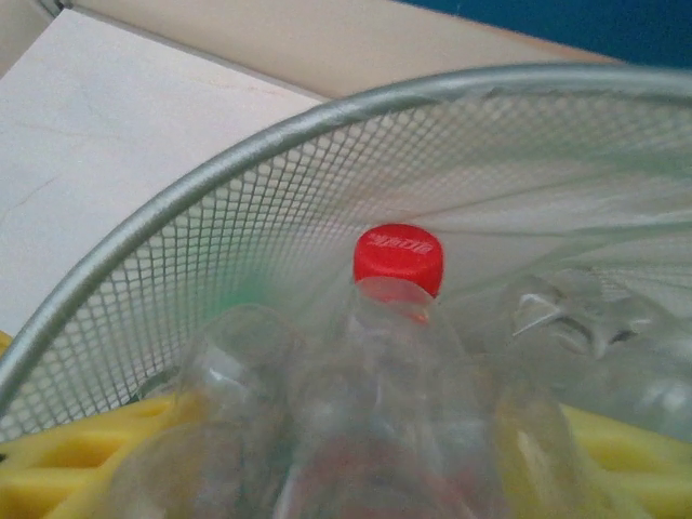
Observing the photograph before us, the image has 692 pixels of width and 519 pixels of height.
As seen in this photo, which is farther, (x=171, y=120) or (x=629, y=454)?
(x=171, y=120)

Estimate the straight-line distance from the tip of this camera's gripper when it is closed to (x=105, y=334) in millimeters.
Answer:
76

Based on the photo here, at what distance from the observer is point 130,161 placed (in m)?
0.49

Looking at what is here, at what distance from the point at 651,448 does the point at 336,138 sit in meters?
0.09

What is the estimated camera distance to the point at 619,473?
0.06m

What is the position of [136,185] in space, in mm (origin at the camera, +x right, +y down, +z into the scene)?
(-232, -83, 474)

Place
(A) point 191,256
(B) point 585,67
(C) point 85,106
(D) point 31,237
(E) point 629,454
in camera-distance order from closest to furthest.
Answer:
1. (E) point 629,454
2. (B) point 585,67
3. (A) point 191,256
4. (D) point 31,237
5. (C) point 85,106

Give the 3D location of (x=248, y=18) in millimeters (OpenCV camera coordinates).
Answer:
(-100, -250, 439)

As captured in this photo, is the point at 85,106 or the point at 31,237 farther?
the point at 85,106

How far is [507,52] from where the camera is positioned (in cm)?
30.7

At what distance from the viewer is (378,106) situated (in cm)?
10.8

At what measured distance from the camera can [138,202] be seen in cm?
46.4

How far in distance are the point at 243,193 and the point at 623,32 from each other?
10.31 inches

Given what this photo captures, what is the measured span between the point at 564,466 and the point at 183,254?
106mm

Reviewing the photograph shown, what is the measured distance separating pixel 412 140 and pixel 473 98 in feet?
0.06

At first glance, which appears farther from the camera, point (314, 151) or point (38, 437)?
point (314, 151)

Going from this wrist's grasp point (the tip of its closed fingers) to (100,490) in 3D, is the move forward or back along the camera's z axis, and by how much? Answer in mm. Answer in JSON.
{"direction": "back", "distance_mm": 38}

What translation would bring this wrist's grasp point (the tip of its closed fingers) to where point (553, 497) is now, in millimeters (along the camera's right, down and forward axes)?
(31, 3, -29)

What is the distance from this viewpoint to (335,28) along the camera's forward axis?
382mm

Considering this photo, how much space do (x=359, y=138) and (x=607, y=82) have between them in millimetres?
59

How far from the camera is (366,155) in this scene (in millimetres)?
121

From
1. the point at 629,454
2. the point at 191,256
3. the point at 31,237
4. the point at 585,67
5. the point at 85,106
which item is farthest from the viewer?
the point at 85,106

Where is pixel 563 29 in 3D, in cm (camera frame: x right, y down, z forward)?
(14.0, -14.6, 26.8)

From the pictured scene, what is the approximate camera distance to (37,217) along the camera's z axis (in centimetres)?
48.6

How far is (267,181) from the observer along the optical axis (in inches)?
4.69

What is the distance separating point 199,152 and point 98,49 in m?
0.26

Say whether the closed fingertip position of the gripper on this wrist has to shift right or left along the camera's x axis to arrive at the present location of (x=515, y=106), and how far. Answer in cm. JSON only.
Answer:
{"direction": "right", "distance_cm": 4.2}
